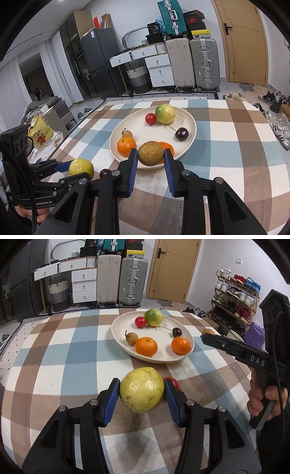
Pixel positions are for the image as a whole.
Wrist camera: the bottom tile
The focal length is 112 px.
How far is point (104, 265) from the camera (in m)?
1.164
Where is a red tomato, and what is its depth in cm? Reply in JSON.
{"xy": [140, 322], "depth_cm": 31.7}
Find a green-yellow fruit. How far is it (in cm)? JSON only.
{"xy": [153, 318], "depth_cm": 31.9}
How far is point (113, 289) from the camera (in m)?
1.502
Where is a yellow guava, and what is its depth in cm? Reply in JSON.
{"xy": [141, 390], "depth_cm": 9.6}
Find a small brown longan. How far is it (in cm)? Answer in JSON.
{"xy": [131, 339], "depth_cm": 25.3}
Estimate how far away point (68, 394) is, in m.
0.157
